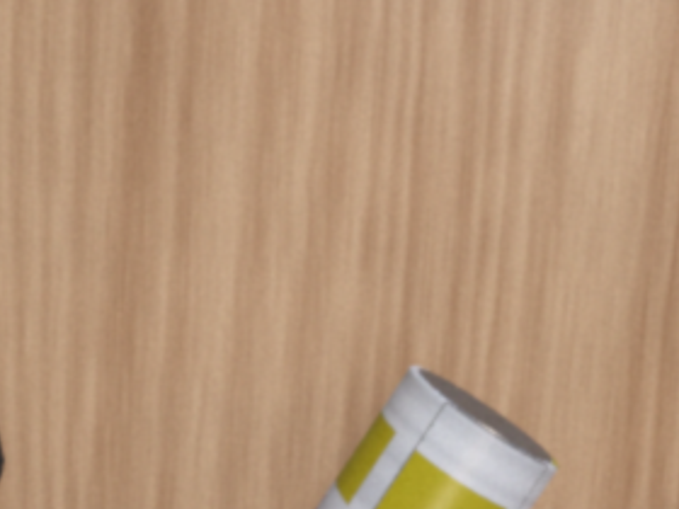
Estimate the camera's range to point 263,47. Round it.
Around 0.13 metres.
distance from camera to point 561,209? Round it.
Somewhere near 0.14 metres.
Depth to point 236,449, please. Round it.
Roughly 0.14 metres from the viewpoint.
